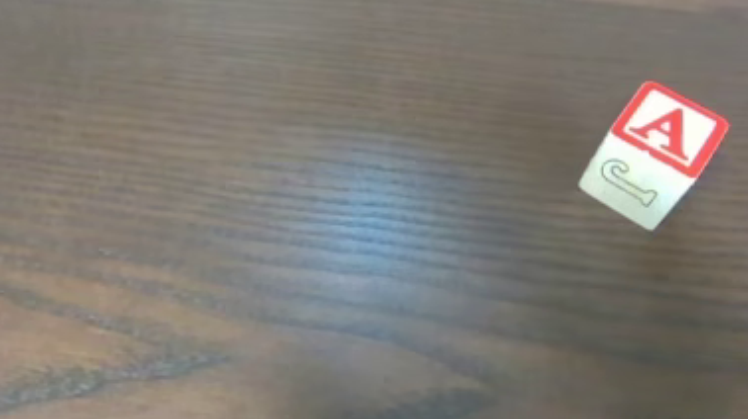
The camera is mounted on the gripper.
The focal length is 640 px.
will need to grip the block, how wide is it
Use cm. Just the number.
2.9

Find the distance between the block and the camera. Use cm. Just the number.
19.6

